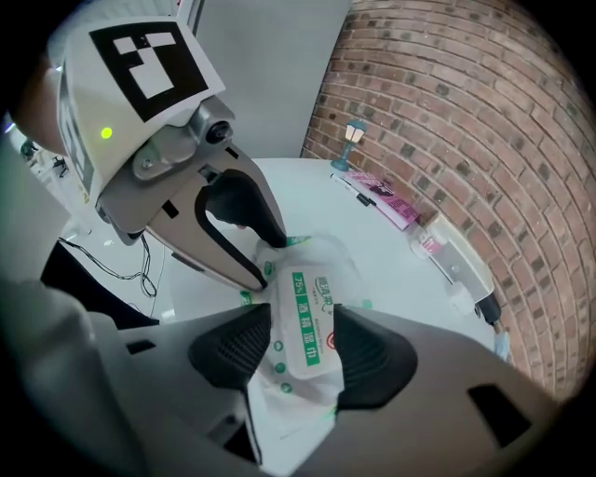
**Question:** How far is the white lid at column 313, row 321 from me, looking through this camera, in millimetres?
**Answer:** Close to 108 mm.

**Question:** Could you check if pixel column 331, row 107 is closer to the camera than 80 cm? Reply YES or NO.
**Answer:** YES.

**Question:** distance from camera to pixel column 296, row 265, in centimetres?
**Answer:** It's roughly 14.1 cm from the lens.

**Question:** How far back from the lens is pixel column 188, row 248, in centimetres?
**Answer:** I'd estimate 7.2 cm.

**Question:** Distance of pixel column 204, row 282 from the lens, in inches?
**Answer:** About 5.6 in from the camera.

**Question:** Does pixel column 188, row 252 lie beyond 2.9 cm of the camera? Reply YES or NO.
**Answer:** YES.

